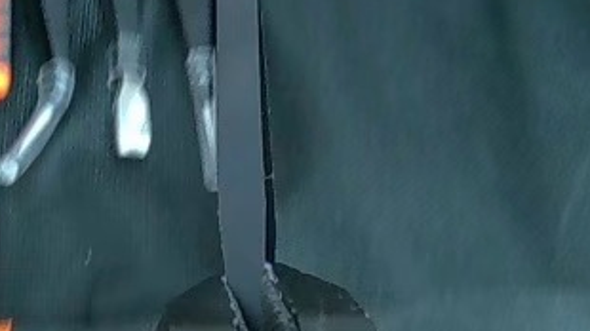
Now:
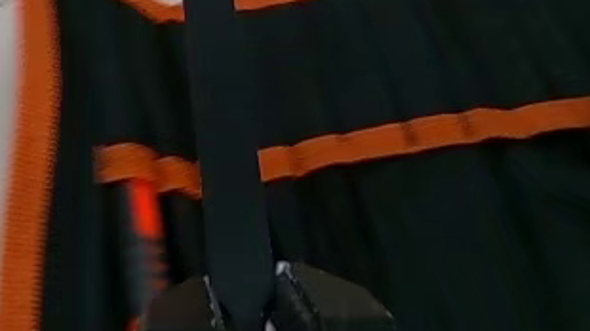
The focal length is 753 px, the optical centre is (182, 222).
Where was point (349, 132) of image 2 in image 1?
out of view
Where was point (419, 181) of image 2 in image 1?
out of view
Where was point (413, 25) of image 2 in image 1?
out of view
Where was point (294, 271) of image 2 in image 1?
on the gripper
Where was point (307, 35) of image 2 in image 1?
out of view
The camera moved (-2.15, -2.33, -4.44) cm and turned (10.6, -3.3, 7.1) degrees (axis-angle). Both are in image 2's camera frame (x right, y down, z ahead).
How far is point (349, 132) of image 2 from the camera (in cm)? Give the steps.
Same point in image 1: out of view, so can't triangulate
Estimated depth ≈ 21.0 cm
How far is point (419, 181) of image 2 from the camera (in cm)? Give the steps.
Same point in image 1: out of view, so can't triangulate
Estimated depth ≈ 20.1 cm
